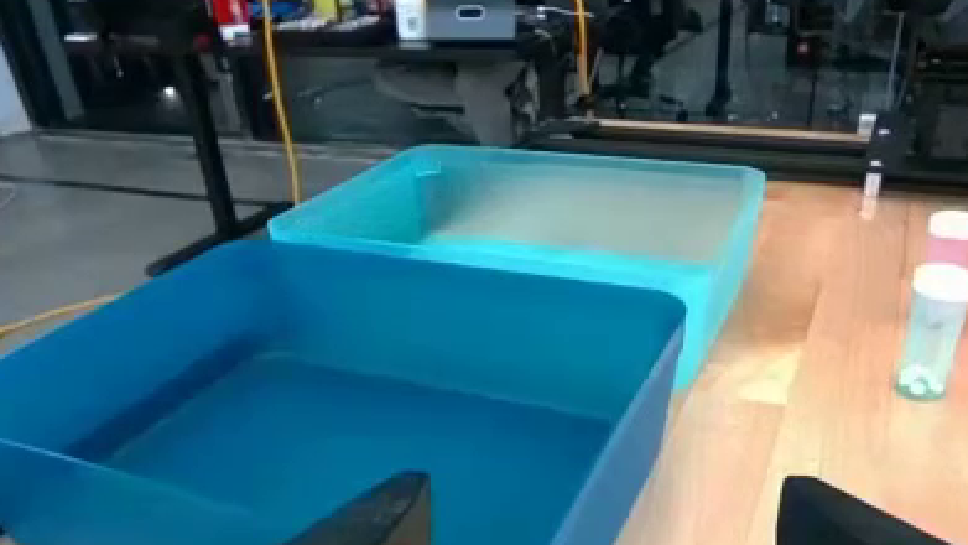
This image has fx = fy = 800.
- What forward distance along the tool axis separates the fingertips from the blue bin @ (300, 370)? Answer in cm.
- Around 32.0 cm.
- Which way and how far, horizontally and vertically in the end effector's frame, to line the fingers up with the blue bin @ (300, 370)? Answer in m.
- Left: 0.142 m; down: 0.092 m.
